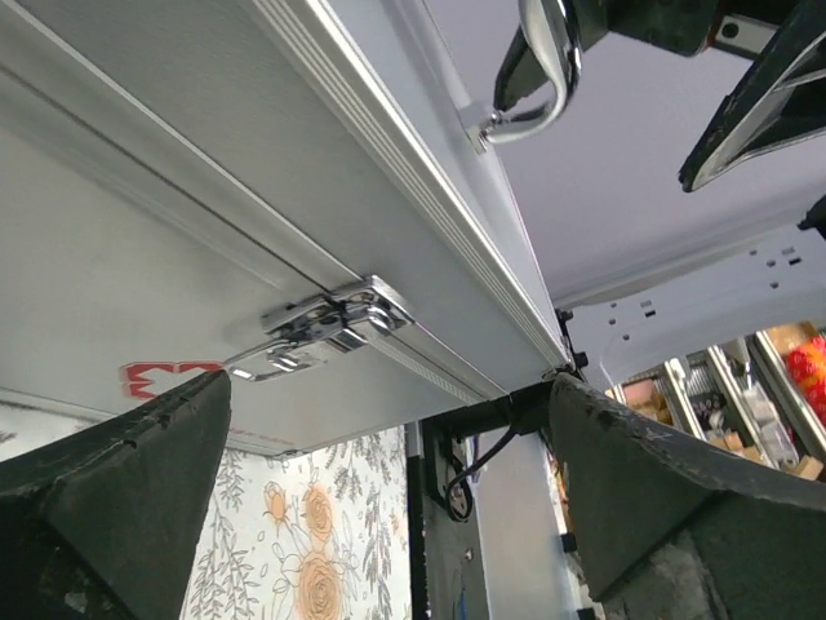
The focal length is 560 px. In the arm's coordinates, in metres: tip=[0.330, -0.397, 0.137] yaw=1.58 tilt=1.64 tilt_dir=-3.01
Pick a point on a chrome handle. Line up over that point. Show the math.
Chrome handle: pixel (551, 26)
Where the gripper would land: (74, 502)
Gap right in the picture ≈ -0.029 m, ignoring height (the point only appears right of the landing spot because of the viewpoint)
Gap up in the picture ≈ 0.098 m
Picture right, in the arm's axes = (cos(yaw), sin(yaw)) = (cos(1.58), sin(1.58)) = (-0.009, 1.000)
Picture up, in the arm's axes = (-sin(yaw), cos(yaw)) = (-1.000, -0.009)
Move = gap right * picture right + gap up * picture up = -0.029 * (-0.009, 1.000) + 0.098 * (-1.000, -0.009) = (-0.098, -0.030) m
Target = tip + move = (0.330, -0.397) + (-0.098, -0.030) = (0.232, -0.427) m
Distance to move = sqrt((-0.098)^2 + (-0.030)^2) = 0.102 m
Lined up already (within 0.02 m)? 0.102 >= 0.02, so no
